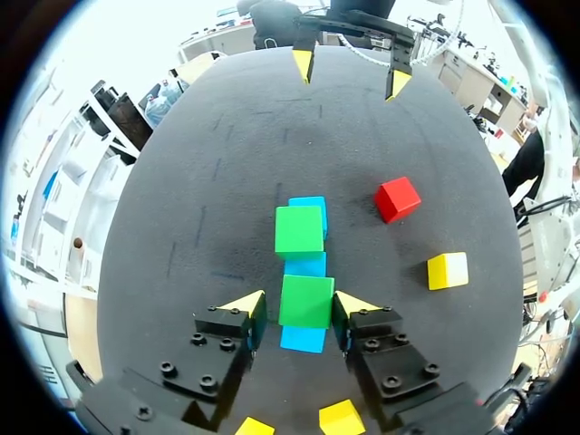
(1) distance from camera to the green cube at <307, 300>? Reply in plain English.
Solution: 0.099 m, roughly.
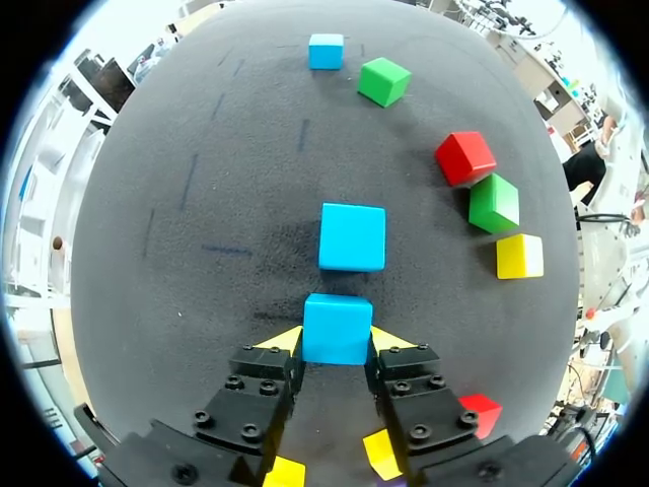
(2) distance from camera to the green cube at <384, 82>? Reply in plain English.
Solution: 0.122 m, roughly.
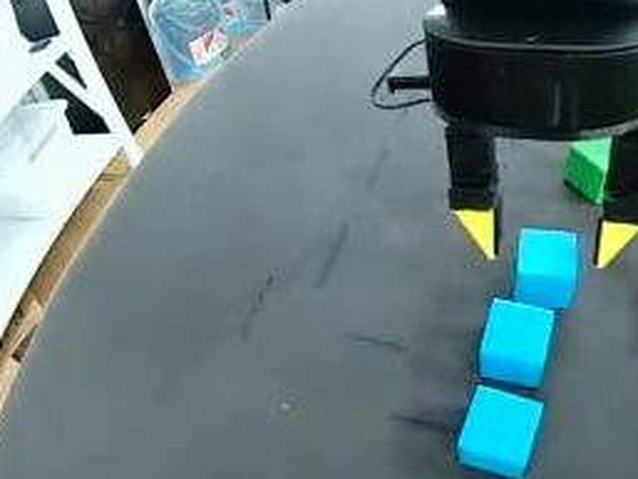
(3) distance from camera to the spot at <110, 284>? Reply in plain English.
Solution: 0.361 m, roughly.
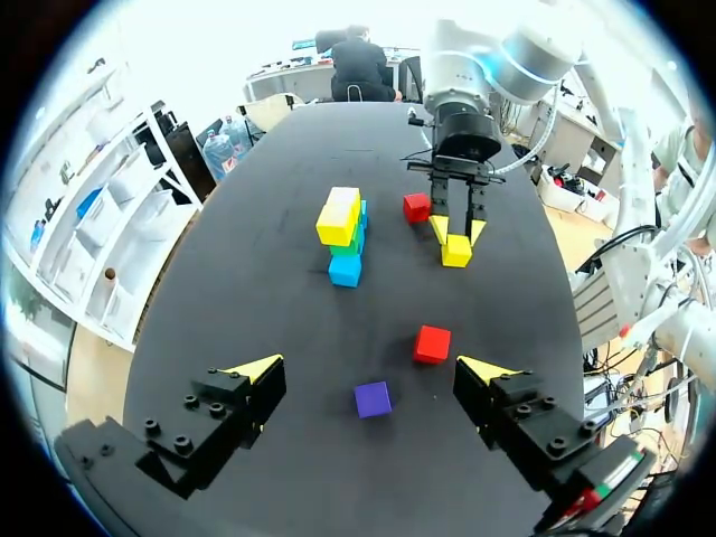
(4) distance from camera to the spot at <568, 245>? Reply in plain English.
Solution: 1.241 m, roughly.
